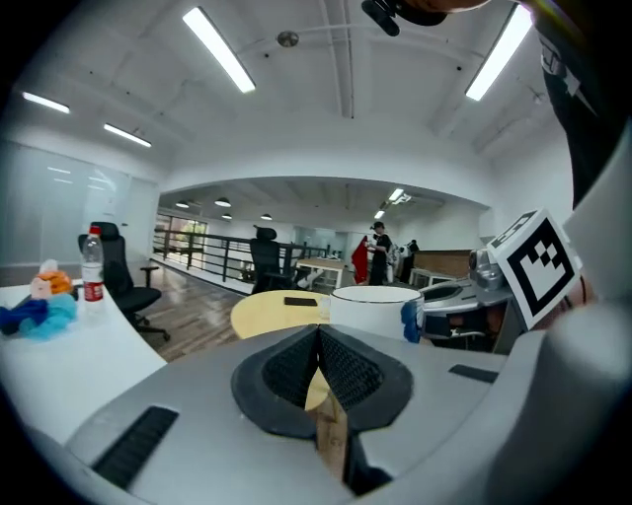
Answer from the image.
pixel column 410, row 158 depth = 201 centimetres
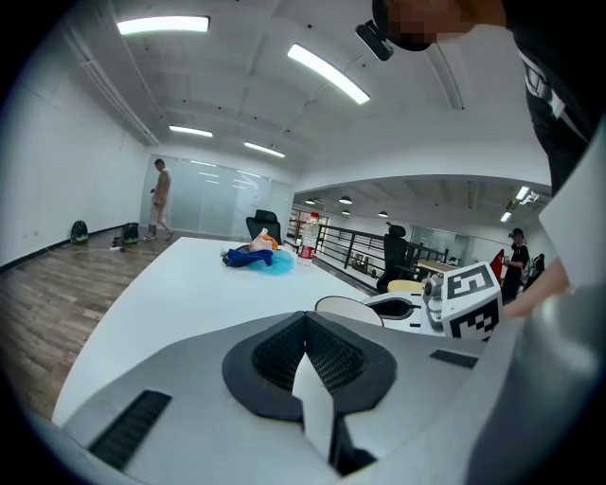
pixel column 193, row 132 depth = 266 centimetres
